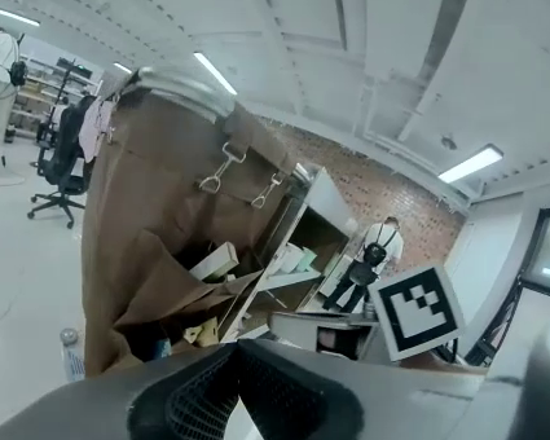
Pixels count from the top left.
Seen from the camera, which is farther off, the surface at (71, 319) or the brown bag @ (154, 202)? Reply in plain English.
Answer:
Between the surface at (71, 319) and the brown bag @ (154, 202), the more distant from the lens is the surface at (71, 319).
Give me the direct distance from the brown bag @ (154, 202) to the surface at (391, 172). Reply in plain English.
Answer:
From the brown bag @ (154, 202) to the surface at (391, 172) it is 3.72 m.
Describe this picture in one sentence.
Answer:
A tilted wide-angle view of a bright indoor workspace shows a large brown fabric bag with metal clips beside shelves holding small items, a black-and-white square marker, and a person standing near a brick wall in the background.
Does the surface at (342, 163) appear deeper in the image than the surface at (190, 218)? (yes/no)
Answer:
Yes.
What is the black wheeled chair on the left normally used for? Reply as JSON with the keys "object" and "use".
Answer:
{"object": "black wheeled chair", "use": "sitting on, usually at a desk"}
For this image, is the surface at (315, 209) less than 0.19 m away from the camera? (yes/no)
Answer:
No.
